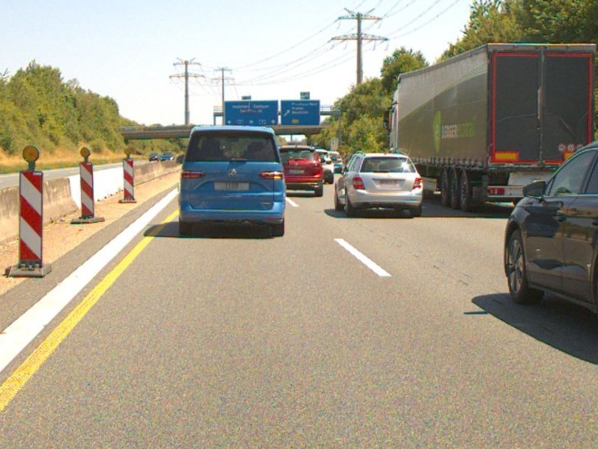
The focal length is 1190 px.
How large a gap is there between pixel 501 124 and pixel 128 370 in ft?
66.2

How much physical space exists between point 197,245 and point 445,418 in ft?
39.2

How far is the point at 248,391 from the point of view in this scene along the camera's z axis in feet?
25.2

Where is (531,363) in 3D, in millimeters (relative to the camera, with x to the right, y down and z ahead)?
(1663, 944, 8633)

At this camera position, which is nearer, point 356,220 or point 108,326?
point 108,326

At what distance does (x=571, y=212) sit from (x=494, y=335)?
1550mm

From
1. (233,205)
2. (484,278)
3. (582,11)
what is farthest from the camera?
(582,11)

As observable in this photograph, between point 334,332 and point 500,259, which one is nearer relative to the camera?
point 334,332

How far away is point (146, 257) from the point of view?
1644cm

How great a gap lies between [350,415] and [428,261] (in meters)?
9.40

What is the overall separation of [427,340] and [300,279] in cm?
472

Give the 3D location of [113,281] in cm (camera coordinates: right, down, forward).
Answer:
(-211, 61, 1352)

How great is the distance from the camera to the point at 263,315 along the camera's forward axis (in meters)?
10.9

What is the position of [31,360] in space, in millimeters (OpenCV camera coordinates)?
(-1897, 919, 8472)

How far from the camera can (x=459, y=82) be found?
3090 cm

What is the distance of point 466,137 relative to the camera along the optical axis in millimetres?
30202

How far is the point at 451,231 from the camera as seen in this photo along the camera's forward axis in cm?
2232

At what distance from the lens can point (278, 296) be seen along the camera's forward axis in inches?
490

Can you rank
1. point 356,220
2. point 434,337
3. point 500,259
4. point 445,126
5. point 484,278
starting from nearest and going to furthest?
point 434,337 < point 484,278 < point 500,259 < point 356,220 < point 445,126

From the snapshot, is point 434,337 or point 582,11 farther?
point 582,11

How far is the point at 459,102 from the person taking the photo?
31.9m

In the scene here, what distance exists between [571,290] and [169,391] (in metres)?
4.34

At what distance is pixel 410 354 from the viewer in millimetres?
8956
